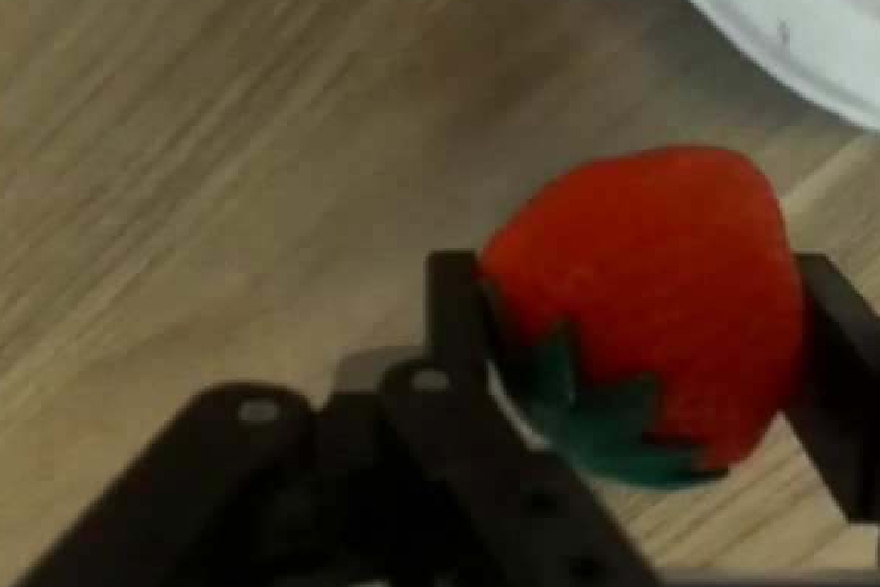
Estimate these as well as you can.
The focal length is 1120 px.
[request] Teleop here, how wide is the red plushy so I can set the jaws, in centimeters? Digits only.
[reply] 4.0
[request] From this vantage point, how far off is the red plushy, in centimeters? Digits only.
[reply] 14.0
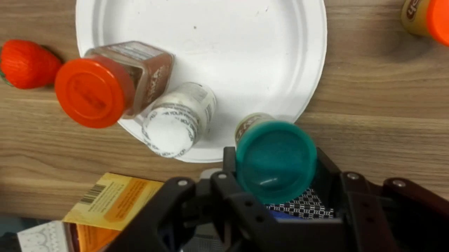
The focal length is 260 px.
[request] Teleop here, how wide is the teal-lidded jar at (276, 149) so I can set the jaws, in centimeters? Digits only.
[reply] 4.8
[request] From this vantage point, how far off is the teal-lidded jar at (276, 149), in centimeters? Digits only.
[reply] 15.7
